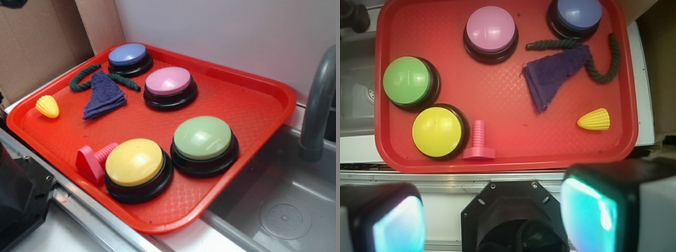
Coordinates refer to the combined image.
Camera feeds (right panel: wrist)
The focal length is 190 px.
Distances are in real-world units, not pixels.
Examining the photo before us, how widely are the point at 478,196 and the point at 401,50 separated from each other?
0.258 metres

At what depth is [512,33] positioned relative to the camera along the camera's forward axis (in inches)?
10.50

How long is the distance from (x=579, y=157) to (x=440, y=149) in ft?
0.677

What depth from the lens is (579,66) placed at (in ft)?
0.932

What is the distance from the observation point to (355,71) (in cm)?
27.7

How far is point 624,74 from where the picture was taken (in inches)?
12.03

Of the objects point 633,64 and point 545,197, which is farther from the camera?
point 633,64

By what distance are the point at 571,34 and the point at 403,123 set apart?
11.69 inches

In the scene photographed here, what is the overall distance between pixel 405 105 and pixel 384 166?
10.3 centimetres

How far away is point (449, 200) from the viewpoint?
276mm

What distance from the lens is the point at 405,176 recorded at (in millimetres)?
272

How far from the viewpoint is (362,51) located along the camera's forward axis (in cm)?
28.0

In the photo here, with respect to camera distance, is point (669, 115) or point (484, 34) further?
point (669, 115)

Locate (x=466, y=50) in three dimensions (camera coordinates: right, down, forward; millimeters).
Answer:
(-65, -120, 292)

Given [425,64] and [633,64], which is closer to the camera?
[425,64]

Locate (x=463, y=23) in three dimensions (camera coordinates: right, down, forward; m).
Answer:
(-0.071, -0.167, 0.295)

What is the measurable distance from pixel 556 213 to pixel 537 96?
17.2cm

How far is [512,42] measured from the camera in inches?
10.86

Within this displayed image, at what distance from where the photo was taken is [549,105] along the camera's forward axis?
29.9cm

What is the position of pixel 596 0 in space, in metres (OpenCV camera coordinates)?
(0.140, -0.197, 0.284)

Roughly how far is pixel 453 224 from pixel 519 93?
22.4cm
